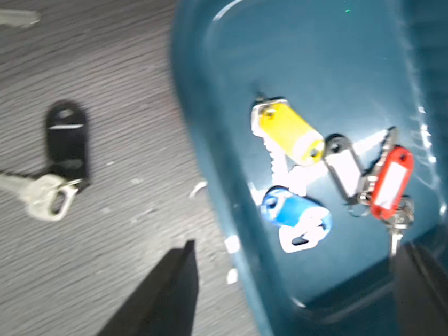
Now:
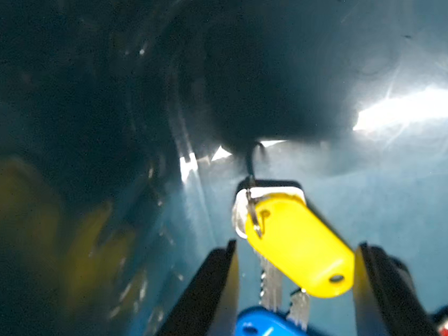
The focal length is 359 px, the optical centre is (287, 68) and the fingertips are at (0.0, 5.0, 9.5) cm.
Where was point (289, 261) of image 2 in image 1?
[285, 141]
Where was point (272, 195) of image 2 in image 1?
[272, 104]
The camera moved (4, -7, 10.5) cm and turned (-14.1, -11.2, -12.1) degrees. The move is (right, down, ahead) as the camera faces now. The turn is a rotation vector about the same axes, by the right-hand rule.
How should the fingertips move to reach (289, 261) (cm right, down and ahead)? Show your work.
Same point in image 1: (285, 141)
Lens distortion: small
Without the rotation = (285, 141) rotated by (14.1, 11.2, 12.1) degrees = (349, 58)
Disparity in y = 58 − 261 = -203 px
Pixels from centre = 58 − 68 = -10 px
Depth = (focal length × move down − pixels from centre × move ahead) / disparity = (359 × (-7) − (-10) × 10.5) / (-203) = (-2513 − (-105)) / (-203) = -2408 / (-203) = 11.9 cm
Right of the camera ≈ 0.1 cm
Down from the camera ≈ 6.1 cm
From the fingertips = (right, down, depth) − fingertips = (0.1, 6.1, 11.9) − (0.0, 5.0, 9.5) = (0.1, 1.1, 2.4) cm
Would the fingertips close on that exact spot? no
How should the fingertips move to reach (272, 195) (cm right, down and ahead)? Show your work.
Same point in image 1: (272, 104)
Lens distortion: small
Without the rotation = (272, 104) rotated by (14.1, 11.2, 12.1) degrees = (345, 19)
Disparity in y = 19 − 195 = -176 px
Pixels from centre = 19 − 68 = -49 px
Depth = (focal length × move down − pixels from centre × move ahead) / disparity = (359 × (-7) − (-49) × 10.5) / (-176) = (-2513 − (-514.5)) / (-176) = -1998.5 / (-176) = 11.4 cm
Right of the camera ≈ -0.5 cm
Down from the camera ≈ 3.8 cm
From the fingertips = (right, down, depth) − fingertips = (-0.5, 3.8, 11.4) − (0.0, 5.0, 9.5) = (-0.5, -1.2, 1.9) cm
Would the fingertips close on that exact spot? no
